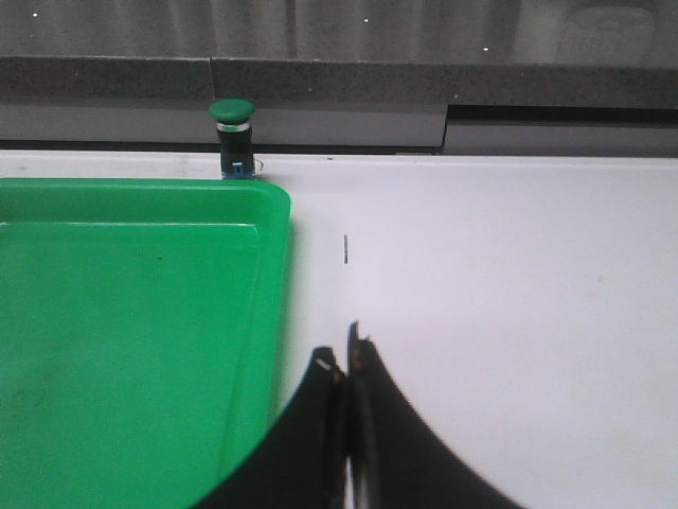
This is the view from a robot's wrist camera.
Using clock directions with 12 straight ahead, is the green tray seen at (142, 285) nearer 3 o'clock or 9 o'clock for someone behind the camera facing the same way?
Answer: 9 o'clock
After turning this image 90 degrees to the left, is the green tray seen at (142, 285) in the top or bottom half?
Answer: bottom
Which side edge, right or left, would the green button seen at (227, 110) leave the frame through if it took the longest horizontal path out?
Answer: right
